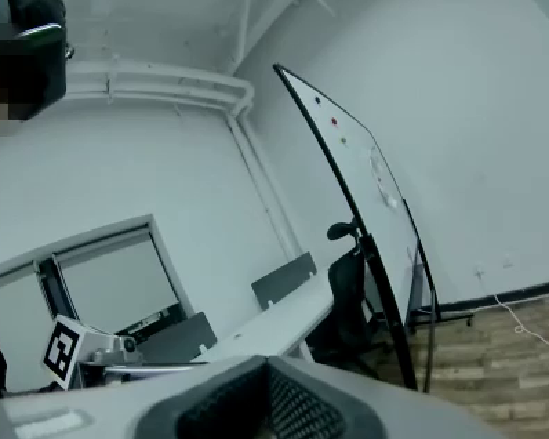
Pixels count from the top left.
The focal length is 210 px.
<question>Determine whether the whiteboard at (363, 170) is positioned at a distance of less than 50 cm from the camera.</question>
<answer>No.</answer>
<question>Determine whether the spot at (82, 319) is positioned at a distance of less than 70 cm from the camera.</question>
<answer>No.</answer>
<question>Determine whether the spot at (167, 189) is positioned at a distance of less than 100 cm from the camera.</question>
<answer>No.</answer>
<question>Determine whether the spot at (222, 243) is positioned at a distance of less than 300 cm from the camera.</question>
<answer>Yes.</answer>
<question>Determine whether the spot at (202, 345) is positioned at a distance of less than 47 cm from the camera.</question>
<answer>No.</answer>
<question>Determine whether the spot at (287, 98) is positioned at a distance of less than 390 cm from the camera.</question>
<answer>Yes.</answer>
